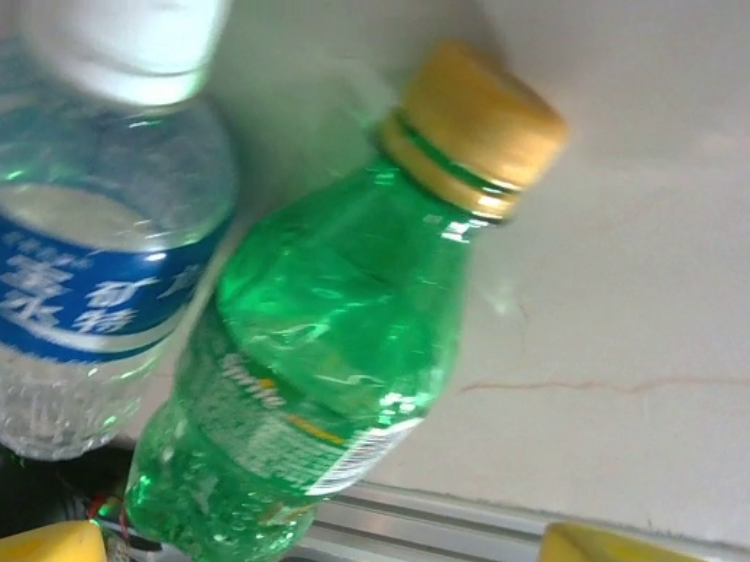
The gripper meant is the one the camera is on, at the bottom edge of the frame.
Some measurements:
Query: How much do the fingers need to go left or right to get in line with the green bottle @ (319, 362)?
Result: 0.1 cm to the left
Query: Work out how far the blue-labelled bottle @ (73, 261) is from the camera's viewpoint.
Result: roughly 10.5 cm
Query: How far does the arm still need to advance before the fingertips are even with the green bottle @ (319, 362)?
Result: roughly 3.3 cm
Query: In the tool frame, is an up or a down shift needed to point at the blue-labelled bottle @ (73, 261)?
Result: up
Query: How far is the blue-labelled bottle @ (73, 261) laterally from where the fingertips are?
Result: 4.7 cm to the left
